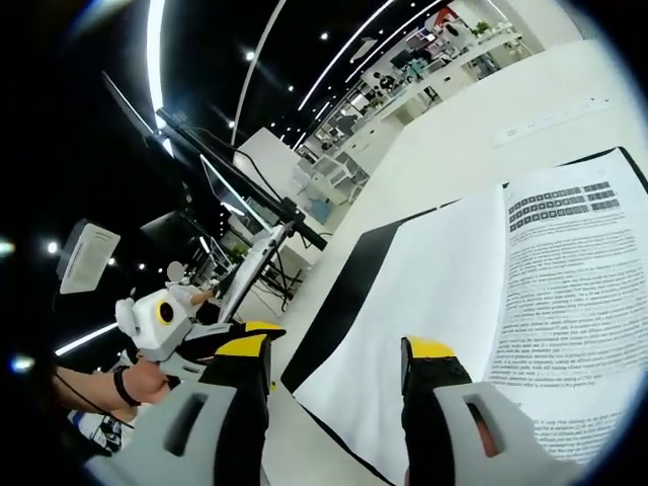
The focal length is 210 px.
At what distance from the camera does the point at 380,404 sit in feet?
0.473

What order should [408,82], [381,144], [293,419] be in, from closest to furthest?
[293,419] < [381,144] < [408,82]

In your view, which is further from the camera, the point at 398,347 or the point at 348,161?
the point at 348,161

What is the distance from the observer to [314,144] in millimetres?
4974

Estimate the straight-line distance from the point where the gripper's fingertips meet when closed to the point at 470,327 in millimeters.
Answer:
103

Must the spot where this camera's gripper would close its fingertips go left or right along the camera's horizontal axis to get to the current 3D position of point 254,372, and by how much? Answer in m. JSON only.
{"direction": "left", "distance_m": 0.034}

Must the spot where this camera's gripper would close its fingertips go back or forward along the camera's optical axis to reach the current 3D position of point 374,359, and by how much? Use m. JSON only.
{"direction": "forward", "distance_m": 0.066}

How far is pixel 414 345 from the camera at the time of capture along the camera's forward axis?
0.288ft

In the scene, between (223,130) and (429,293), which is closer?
(429,293)

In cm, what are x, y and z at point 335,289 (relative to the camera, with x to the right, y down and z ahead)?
(0.6, 7.2, 36.9)

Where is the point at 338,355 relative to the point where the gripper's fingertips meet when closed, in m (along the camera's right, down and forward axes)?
(0.004, 0.071, 0.113)

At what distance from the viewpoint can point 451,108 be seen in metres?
0.517

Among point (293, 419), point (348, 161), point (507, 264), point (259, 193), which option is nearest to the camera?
point (507, 264)

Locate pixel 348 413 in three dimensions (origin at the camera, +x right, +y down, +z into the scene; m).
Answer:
(0.016, 0.160, 0.160)

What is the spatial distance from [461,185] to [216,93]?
3.694 m

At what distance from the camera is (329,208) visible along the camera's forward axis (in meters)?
3.922

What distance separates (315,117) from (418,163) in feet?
17.562

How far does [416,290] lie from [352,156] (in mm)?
2750

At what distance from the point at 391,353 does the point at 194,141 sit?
0.691m

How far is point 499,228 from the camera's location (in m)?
0.160

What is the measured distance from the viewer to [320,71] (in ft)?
12.418

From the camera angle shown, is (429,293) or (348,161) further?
(348,161)

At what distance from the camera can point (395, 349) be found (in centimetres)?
18.0

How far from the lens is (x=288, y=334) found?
39.6 cm

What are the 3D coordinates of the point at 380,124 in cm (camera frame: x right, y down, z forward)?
(56.0, -143.8, 215.3)

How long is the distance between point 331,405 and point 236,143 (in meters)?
5.157

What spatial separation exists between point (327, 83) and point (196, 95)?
11.608ft
